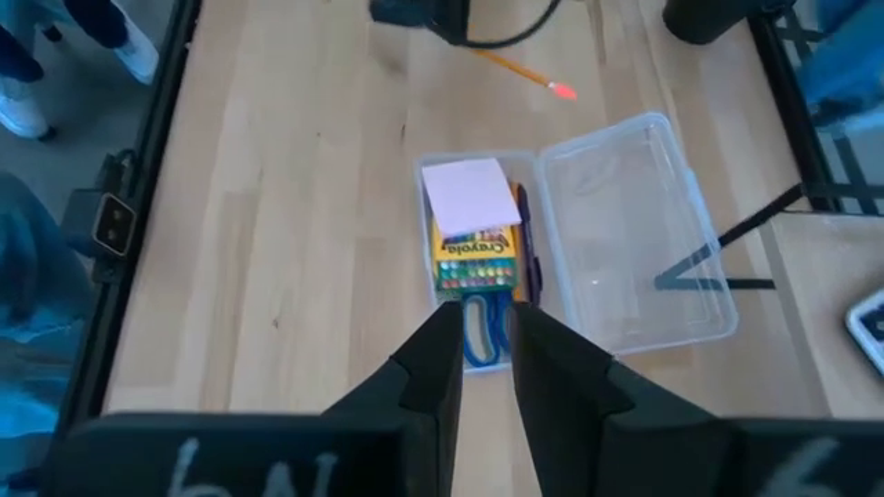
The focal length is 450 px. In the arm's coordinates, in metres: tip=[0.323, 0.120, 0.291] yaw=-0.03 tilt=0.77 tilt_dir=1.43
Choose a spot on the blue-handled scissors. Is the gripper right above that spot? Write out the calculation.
Blue-handled scissors: at (482, 332)
Spot straight below the gripper: (418, 405)
Offset right in the picture ~ 0.059 m
Offset up in the picture ~ 0.066 m
Picture right, in the arm's axes = (cos(yaw), sin(yaw)) = (cos(-0.03), sin(-0.03)) = (1.000, -0.030)
Picture up, in the arm's axes = (-sin(yaw), cos(yaw)) = (0.030, 1.000)
Move = offset right * picture right + offset up * picture up = 0.059 * (1.000, -0.030) + 0.066 * (0.030, 1.000) = (0.061, 0.064) m
New position = tip + move = (0.323, 0.120) + (0.061, 0.064) = (0.384, 0.184) m
Distance to move = sqrt(0.061**2 + 0.064**2) = 0.088 m
Lined up (within 0.02 m)? 0.088 >= 0.02, so no
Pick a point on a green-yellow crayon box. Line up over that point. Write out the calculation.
Green-yellow crayon box: at (478, 249)
Spot straight below the gripper: (418, 405)
Offset right in the picture ~ 0.049 m
Offset up in the picture ~ 0.131 m
Picture right, in the arm's axes = (cos(yaw), sin(yaw)) = (cos(-0.03), sin(-0.03)) = (1.000, -0.030)
Picture up, in the arm's axes = (-sin(yaw), cos(yaw)) = (0.030, 1.000)
Move = offset right * picture right + offset up * picture up = 0.049 * (1.000, -0.030) + 0.131 * (0.030, 1.000) = (0.053, 0.130) m
New position = tip + move = (0.323, 0.120) + (0.053, 0.130) = (0.376, 0.250) m
Distance to move = sqrt(0.053**2 + 0.130**2) = 0.140 m
Already lined up (within 0.02 m)? 0.140 >= 0.02, so no
